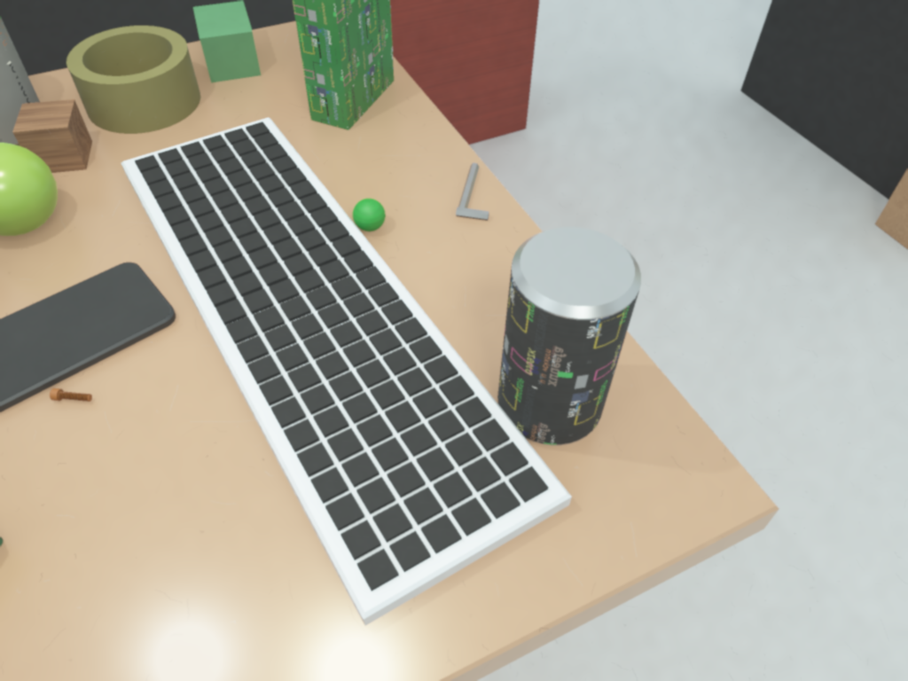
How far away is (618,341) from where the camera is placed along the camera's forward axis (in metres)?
0.378

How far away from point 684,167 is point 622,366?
165.4 cm

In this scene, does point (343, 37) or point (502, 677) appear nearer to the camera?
point (343, 37)

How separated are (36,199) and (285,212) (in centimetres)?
17.7

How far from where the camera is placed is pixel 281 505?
1.352 feet

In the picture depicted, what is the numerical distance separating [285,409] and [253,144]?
0.908 ft

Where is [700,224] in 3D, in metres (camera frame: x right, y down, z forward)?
(0.619, -0.290, 1.821)

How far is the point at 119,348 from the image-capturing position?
1.571ft

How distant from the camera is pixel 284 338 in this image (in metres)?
0.470

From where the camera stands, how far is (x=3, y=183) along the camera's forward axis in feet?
1.675

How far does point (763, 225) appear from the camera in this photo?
1823 millimetres

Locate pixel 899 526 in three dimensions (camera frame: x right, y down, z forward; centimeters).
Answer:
(79.6, 33.2, 129.7)

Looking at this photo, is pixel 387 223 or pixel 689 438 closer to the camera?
pixel 689 438

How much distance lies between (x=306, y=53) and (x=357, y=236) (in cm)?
18.5

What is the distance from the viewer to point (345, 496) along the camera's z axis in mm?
398

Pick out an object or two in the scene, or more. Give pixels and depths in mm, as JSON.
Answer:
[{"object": "hex key", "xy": [466, 197], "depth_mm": 583}, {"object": "block", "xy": [227, 41], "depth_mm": 675}]

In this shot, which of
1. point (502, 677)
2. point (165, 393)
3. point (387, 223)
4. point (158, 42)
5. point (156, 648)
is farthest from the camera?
point (502, 677)

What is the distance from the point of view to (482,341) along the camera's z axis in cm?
49.4
